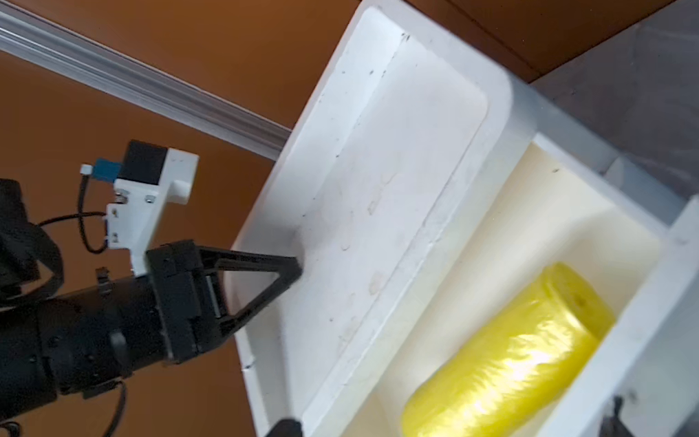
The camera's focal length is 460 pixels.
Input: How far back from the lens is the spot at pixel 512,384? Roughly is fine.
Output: roughly 23 cm
